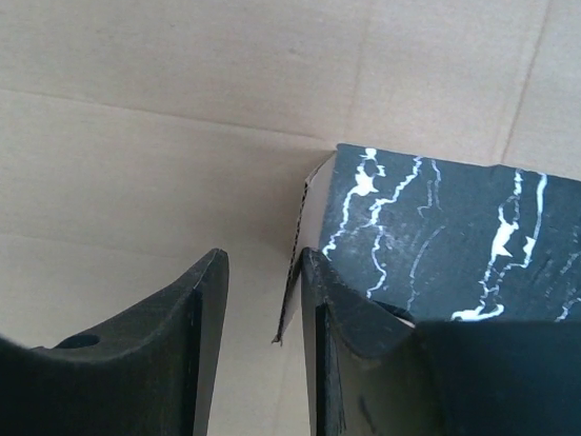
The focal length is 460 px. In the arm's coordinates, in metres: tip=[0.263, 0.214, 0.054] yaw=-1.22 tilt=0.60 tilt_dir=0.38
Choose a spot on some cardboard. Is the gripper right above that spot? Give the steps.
Cardboard: at (124, 90)
Where the gripper would land: (266, 221)
Error right in the image ≈ -0.052 m
Error up in the image ≈ 0.053 m
Image right, in the arm's axes = (cos(yaw), sin(yaw)) = (cos(-1.22), sin(-1.22)) = (0.344, -0.939)
Image up, in the arm's axes = (-sin(yaw), cos(yaw)) = (0.939, 0.344)
Move = error right × image right + error up × image up = -0.052 × (0.344, -0.939) + 0.053 × (0.939, 0.344) = (0.032, 0.067) m
Goal = tip + move = (0.263, 0.214) + (0.032, 0.067) = (0.295, 0.281) m
Distance to move = √(0.032² + 0.067²) = 0.074 m
Lined up (within 0.02 m)? 0.074 ≥ 0.02, so no
